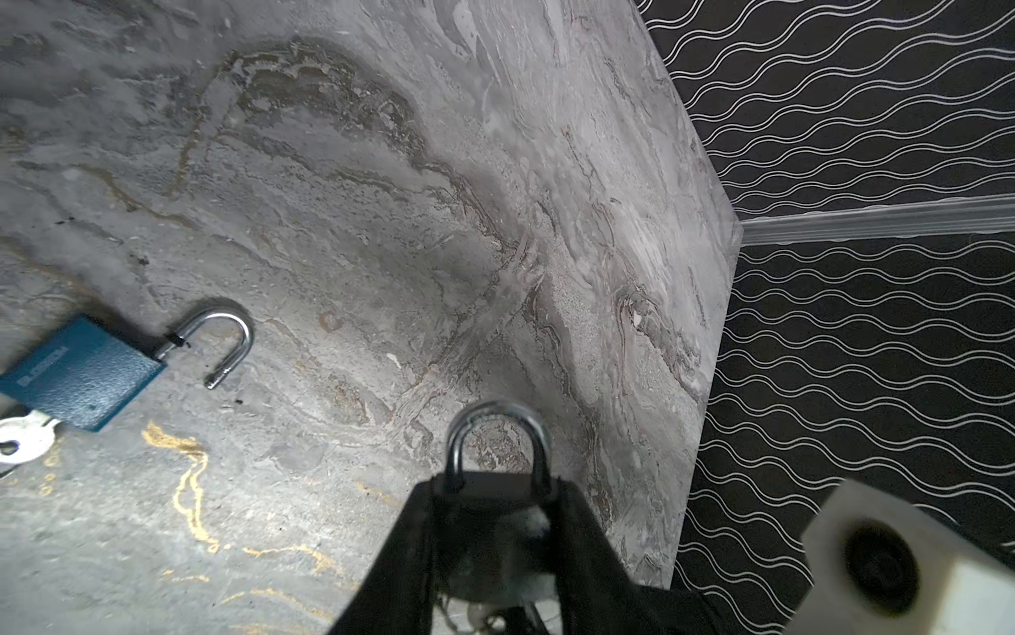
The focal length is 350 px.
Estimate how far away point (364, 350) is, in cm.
23.9
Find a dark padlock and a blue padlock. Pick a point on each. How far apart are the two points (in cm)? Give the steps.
Dark padlock: at (491, 508), depth ≈ 8.1 cm
Blue padlock: at (82, 375), depth ≈ 15.0 cm
Difference across the image ≈ 17.5 cm
Depth difference = 15.0 − 8.1 = 6.9 cm
Straight-line distance = √(difference across the image² + depth difference²) = √(17.5² + 6.9²) = 18.8 cm
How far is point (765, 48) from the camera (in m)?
0.46
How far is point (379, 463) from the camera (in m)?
0.25
